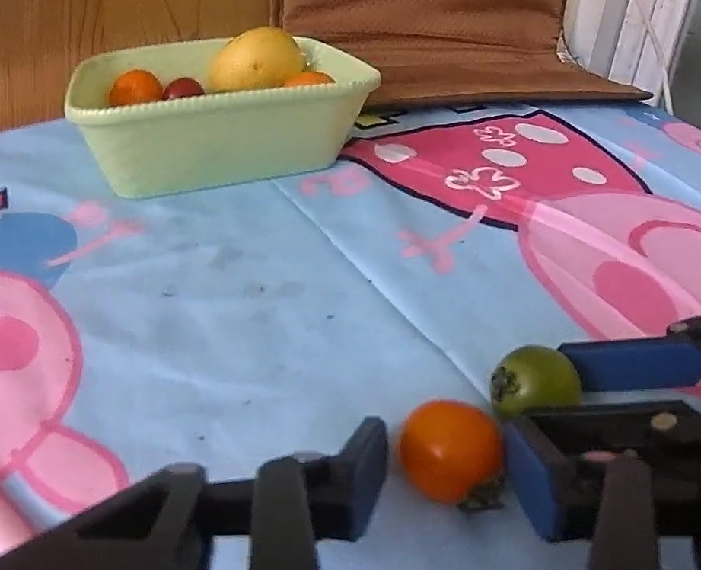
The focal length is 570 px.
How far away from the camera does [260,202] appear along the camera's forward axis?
0.931 ft

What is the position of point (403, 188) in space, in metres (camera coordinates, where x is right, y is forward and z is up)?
(0.028, 0.304, 0.052)

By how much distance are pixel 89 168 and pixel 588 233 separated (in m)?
0.288

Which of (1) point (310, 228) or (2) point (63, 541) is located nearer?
(2) point (63, 541)

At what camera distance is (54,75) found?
42.0 centimetres

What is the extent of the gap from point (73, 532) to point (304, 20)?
50.6 cm

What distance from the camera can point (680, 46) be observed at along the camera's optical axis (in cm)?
56.4

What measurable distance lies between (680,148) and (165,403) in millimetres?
439

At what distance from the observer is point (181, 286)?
0.225 metres

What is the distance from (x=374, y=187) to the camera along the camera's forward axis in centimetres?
30.1

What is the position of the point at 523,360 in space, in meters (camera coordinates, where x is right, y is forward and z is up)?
(0.053, 0.170, -0.023)

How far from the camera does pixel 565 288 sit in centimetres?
23.7

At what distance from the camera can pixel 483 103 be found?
1.431ft

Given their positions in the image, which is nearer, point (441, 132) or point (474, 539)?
point (474, 539)

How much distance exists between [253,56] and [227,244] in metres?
0.159

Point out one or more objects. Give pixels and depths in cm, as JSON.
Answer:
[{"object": "pale green bowl", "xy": [227, 142], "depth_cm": 27.4}, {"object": "yellow citrus fruit", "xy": [256, 59], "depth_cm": 34.5}, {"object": "orange tomato", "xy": [450, 450], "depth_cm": 14.4}]

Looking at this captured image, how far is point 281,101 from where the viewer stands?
0.880 feet

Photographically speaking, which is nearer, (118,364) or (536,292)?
(118,364)
